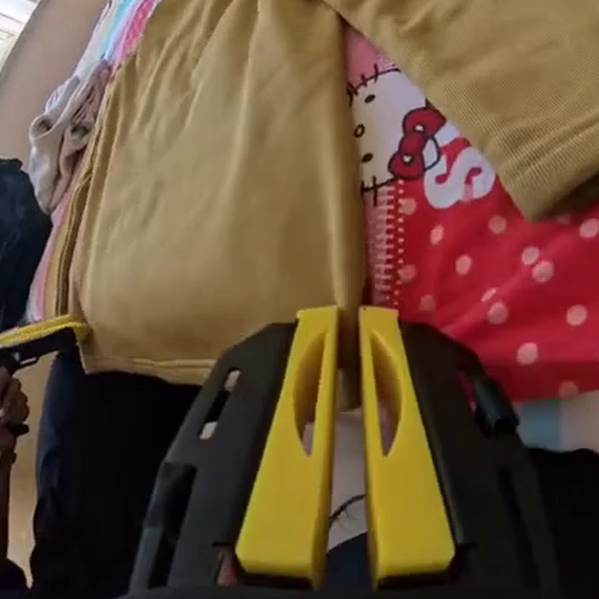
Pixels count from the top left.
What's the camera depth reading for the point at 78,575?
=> 386 mm
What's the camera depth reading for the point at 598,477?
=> 129 mm
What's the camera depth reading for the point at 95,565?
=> 397 mm
